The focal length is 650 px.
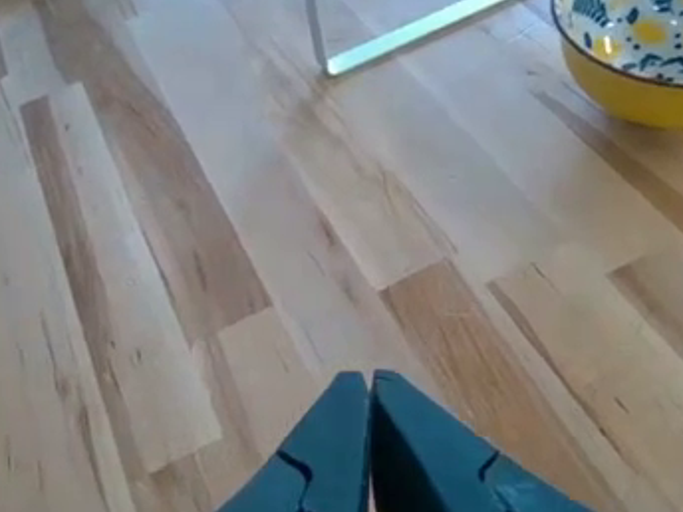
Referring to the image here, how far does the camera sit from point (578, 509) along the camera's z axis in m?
0.064

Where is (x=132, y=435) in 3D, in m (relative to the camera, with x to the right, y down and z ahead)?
(-0.090, 0.077, 0.269)

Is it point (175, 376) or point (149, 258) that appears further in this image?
point (149, 258)

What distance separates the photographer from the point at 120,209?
35.0 cm

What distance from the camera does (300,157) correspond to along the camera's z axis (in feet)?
1.166

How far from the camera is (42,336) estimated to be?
12.02 inches

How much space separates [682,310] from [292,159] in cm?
20.2

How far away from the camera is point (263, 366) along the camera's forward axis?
0.282m

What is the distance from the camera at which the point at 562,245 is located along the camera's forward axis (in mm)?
301

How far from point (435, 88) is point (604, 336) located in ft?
0.574

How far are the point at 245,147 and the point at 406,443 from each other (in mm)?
307

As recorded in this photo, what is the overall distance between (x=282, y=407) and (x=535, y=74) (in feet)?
0.774

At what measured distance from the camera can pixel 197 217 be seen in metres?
0.339

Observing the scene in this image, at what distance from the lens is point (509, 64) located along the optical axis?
0.379 metres

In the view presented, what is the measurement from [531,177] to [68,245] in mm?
243

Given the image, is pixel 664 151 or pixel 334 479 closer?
pixel 334 479

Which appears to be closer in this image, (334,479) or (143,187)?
(334,479)

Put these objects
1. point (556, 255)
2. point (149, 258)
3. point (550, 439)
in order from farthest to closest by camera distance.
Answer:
1. point (149, 258)
2. point (556, 255)
3. point (550, 439)

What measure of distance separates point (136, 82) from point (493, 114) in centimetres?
22.5

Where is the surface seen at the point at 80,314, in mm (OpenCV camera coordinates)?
(-129, 29, 311)

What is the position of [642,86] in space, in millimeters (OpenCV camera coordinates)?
(128, -72, 283)

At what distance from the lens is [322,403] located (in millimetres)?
90

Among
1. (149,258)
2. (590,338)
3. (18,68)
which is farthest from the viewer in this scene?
(18,68)
